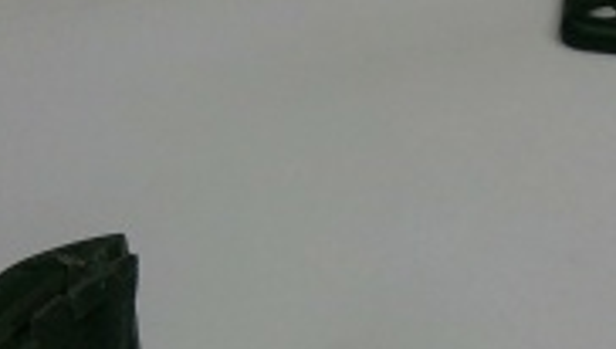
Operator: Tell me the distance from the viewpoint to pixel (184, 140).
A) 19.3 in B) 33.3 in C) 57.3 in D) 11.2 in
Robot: D
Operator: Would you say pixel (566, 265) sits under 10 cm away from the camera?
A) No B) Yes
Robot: A
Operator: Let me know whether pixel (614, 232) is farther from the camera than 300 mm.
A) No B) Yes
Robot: A
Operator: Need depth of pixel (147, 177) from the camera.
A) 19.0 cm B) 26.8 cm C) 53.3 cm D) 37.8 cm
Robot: B
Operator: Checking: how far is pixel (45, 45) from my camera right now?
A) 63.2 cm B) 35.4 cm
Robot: B
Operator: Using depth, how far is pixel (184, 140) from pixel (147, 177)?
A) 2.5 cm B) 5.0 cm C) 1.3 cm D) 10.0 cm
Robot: A
